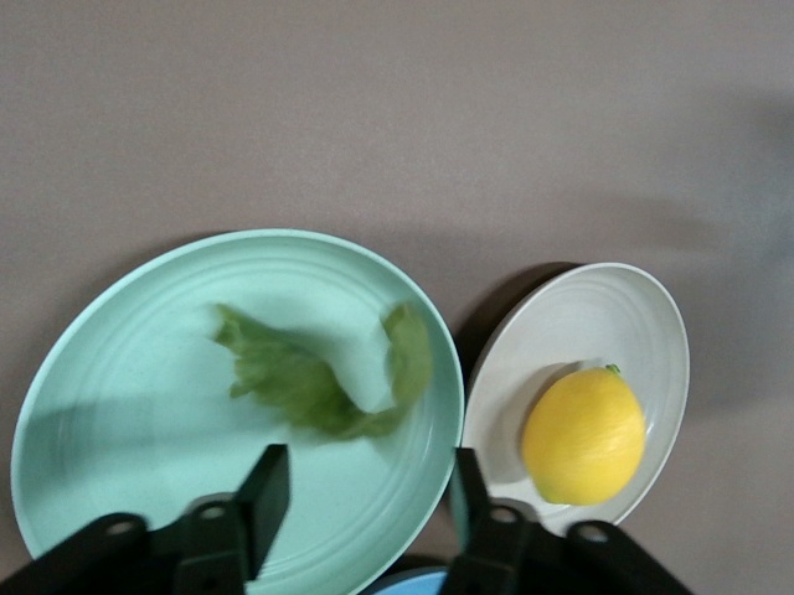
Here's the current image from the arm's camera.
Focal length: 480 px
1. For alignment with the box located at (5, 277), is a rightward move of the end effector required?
I don't see any box in this image.
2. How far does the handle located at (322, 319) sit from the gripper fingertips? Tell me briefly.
I can't tell, because I don't see any handle.
